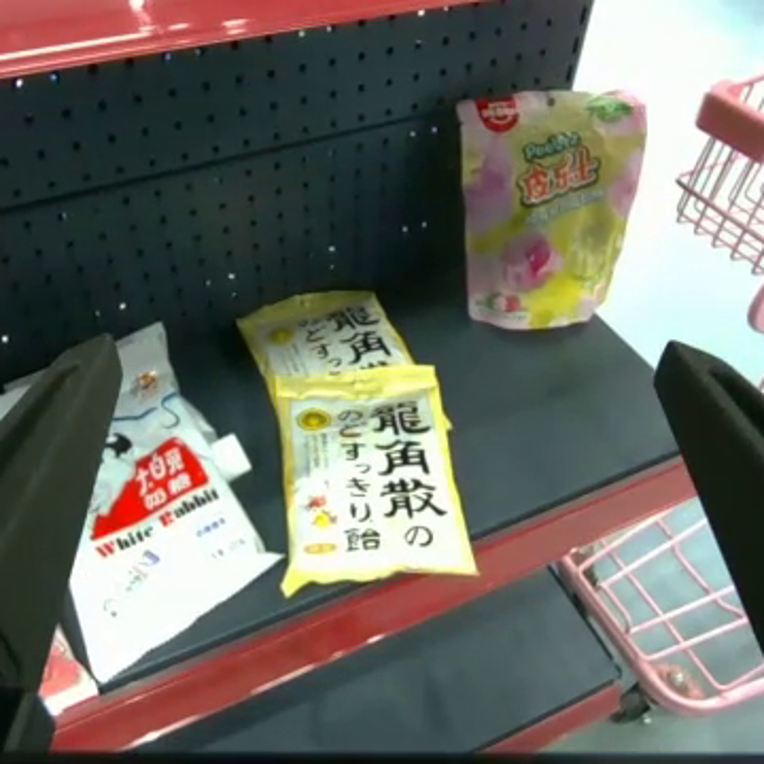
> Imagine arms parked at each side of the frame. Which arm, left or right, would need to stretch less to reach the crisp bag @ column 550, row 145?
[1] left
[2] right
[2] right
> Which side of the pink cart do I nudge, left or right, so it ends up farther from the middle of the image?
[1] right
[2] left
[2] left
